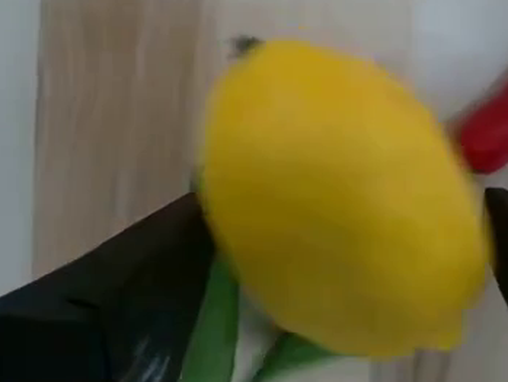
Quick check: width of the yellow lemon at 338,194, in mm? I'd say 42 mm.
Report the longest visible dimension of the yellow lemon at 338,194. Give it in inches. Probably 2.3 in.
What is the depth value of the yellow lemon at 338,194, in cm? It's 7.2 cm away.
